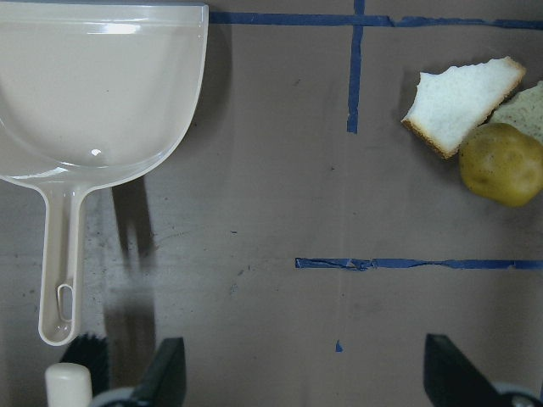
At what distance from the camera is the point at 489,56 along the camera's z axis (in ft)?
1.245

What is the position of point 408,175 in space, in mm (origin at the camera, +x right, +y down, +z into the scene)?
(134, -25, 398)

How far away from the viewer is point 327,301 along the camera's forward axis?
419 mm

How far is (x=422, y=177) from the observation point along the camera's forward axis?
399mm

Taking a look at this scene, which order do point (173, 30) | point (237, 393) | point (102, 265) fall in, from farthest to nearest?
point (237, 393)
point (102, 265)
point (173, 30)

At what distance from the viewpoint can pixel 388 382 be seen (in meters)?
0.437

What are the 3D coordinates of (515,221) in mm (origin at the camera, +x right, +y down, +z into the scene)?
(250, 22, 408)

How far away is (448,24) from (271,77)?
0.176 m

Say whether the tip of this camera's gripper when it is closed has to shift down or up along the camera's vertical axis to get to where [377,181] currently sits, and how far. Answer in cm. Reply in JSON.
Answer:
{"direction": "up", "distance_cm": 8.0}

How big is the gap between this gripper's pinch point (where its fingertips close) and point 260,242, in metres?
0.249

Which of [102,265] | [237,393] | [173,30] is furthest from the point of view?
[237,393]

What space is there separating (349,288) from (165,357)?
0.314m

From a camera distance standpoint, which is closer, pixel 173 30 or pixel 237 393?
pixel 173 30

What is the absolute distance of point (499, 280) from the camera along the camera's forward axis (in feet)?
1.374

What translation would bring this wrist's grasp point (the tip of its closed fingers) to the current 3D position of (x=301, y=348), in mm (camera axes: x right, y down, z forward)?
(17, 101, 268)

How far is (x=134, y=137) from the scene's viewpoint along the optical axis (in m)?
0.385

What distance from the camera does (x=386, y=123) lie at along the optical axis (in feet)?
1.274

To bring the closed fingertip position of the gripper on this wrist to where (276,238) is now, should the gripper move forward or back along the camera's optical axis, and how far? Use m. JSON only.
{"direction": "forward", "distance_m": 0.247}

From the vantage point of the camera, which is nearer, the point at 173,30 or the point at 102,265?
the point at 173,30

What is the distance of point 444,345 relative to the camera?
133 millimetres

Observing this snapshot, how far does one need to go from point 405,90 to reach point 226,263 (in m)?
0.250

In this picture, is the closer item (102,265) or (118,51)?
(118,51)

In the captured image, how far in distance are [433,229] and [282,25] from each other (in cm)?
25.4

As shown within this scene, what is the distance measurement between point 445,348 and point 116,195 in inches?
13.65

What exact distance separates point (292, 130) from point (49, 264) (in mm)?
246

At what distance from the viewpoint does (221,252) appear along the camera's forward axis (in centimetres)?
40.8

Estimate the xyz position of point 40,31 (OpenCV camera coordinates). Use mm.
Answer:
(-221, -159, 364)
